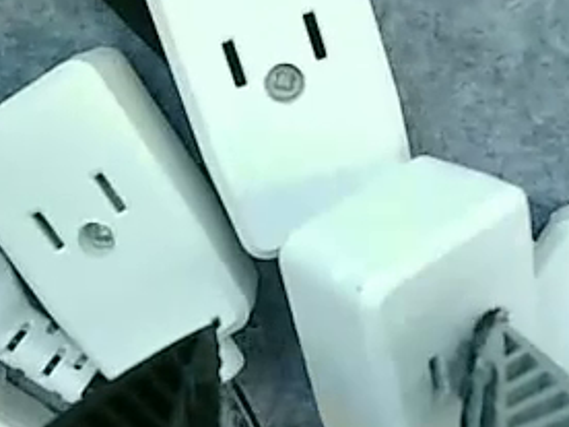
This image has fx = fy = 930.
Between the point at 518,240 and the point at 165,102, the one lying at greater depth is the point at 165,102.
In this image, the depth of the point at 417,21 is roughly 0.17 m.
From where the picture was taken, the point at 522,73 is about 0.17 m away.
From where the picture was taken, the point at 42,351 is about 0.16 m away.
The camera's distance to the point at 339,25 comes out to 0.14 m.
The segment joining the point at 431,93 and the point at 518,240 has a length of 0.04 m.
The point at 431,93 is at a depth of 0.17 m.
